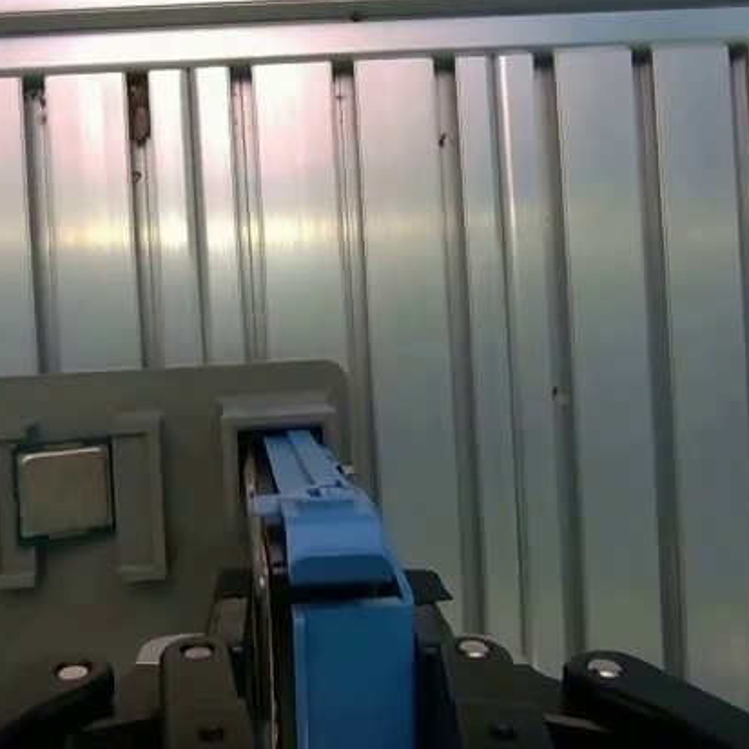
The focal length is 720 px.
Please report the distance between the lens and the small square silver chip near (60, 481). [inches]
10.2 inches
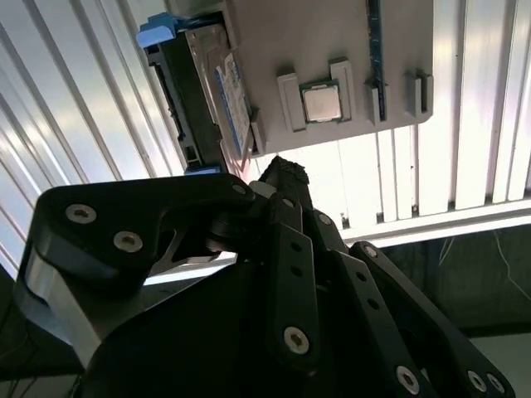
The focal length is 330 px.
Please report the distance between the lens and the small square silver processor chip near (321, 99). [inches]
11.8 inches
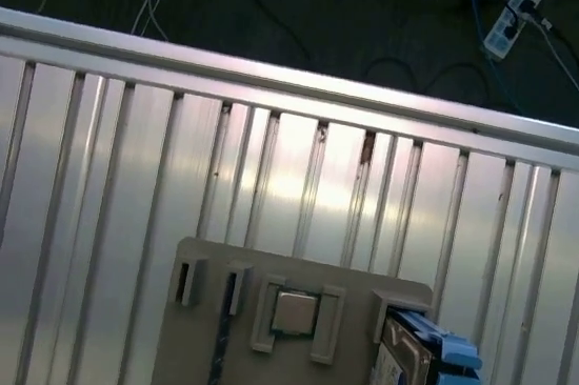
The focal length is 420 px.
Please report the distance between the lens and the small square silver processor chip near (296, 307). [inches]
12.7 inches
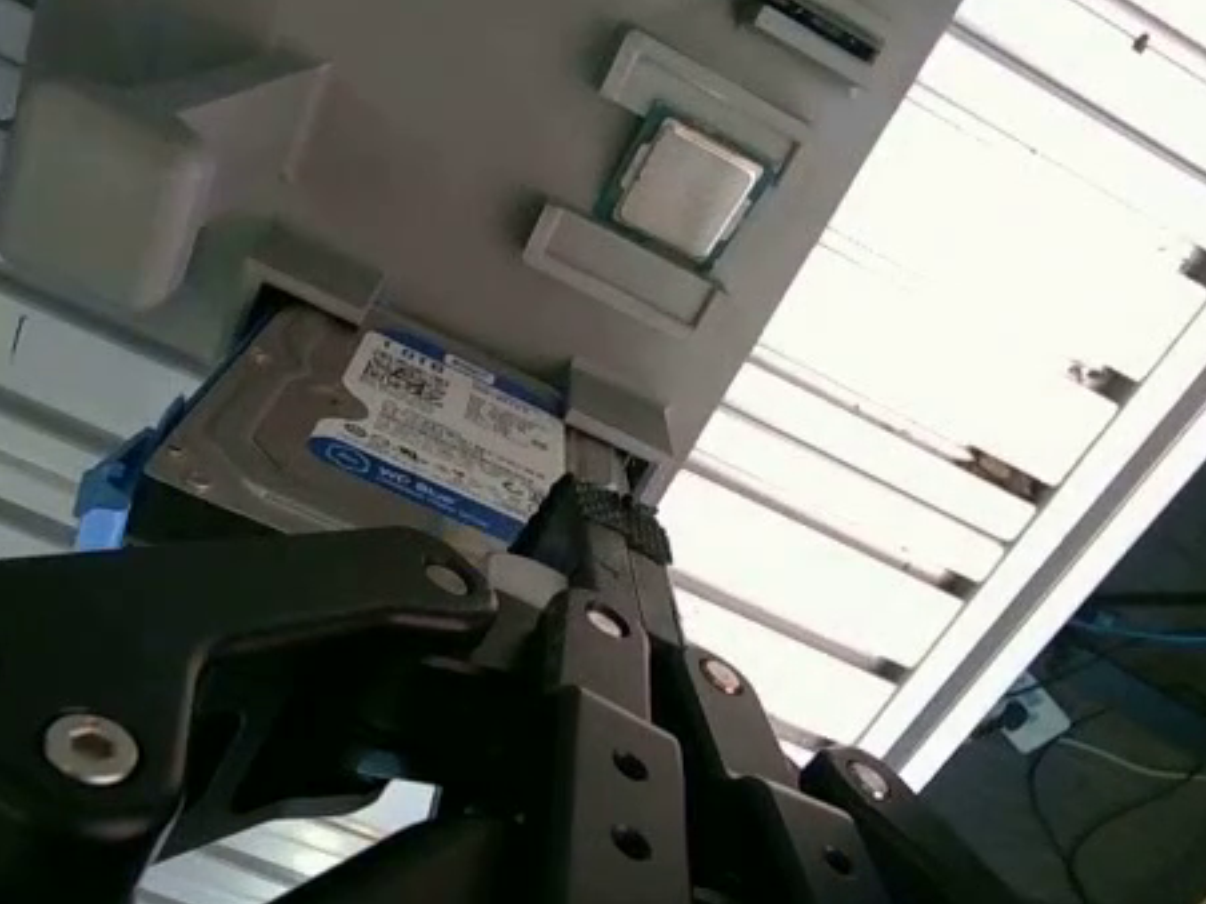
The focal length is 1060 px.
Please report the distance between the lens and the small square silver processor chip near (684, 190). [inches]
11.3 inches
